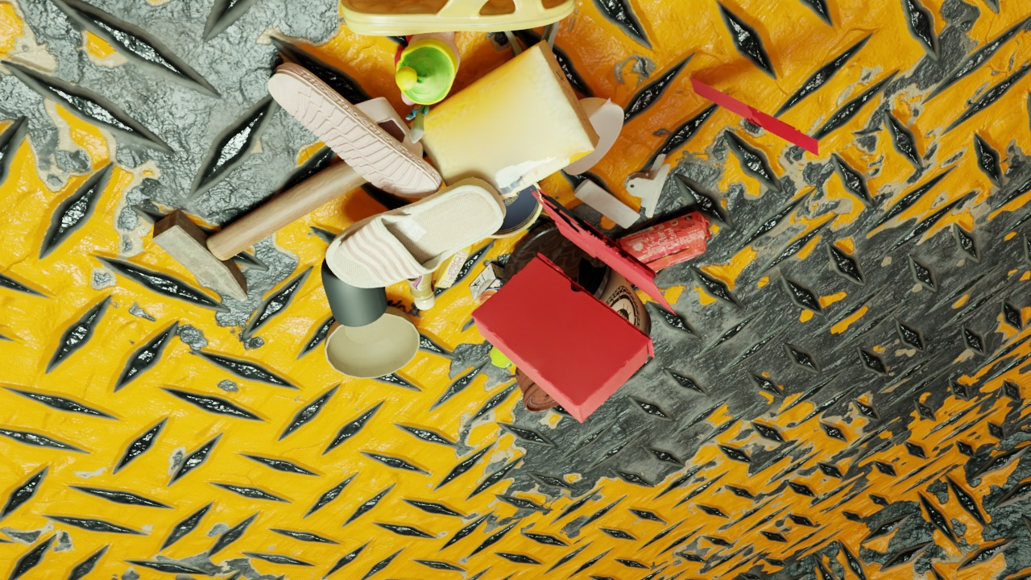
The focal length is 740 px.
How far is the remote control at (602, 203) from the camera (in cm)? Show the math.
Edge pixels: (578, 185), (634, 223)
Actual size parallel to the image plane ~ 10.6 cm
Apparent size = sqrt((634 - 578)**2 + (223 - 185)**2) = 68 px
Depth = focal length * actual size / apparent size = 740 * 10.6 / 68 = 115.4 cm
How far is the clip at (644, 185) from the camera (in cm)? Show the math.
Edge pixels: (629, 193), (670, 164)
Actual size parallel to the image plane ~ 7.8 cm
Apparent size = sqrt((670 - 629)**2 + (193 - 164)**2) = 50 px
Depth = focal length * actual size / apparent size = 740 * 7.8 / 50 = 115.4 cm
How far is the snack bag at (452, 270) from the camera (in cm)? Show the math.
Edge pixels: (469, 245), (443, 288)
Actual size parallel to the image plane ~ 7.9 cm
Apparent size = sqrt((469 - 443)**2 + (288 - 245)**2) = 50 px
Depth = focal length * actual size / apparent size = 740 * 7.9 / 50 = 116.9 cm
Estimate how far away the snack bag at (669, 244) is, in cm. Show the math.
Edge pixels: (623, 249), (708, 219)
Actual size parallel to the image plane ~ 14.7 cm
Apparent size = sqrt((708 - 623)**2 + (249 - 219)**2) = 90 px
Depth = focal length * actual size / apparent size = 740 * 14.7 / 90 = 120.9 cm
